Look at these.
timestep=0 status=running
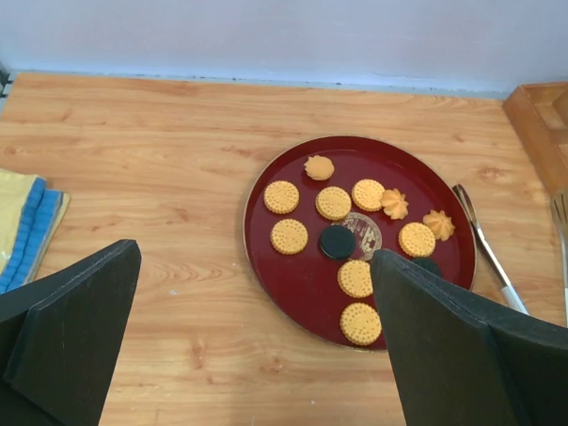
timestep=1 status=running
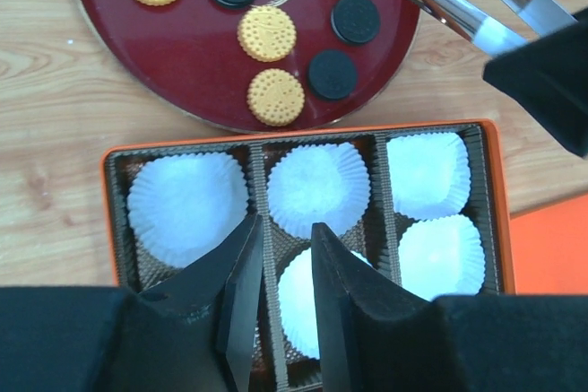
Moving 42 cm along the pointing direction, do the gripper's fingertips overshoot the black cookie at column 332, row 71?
Yes

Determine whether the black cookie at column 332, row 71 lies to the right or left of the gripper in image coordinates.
right

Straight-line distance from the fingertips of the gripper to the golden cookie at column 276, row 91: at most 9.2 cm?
No

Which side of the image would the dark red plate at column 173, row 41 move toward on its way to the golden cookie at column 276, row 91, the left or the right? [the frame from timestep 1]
right

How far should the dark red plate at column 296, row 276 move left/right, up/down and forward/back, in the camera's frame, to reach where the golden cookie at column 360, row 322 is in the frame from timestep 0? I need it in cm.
right 7.2; down 4.9; back 3.4

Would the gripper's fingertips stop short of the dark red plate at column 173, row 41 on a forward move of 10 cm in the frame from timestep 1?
Yes

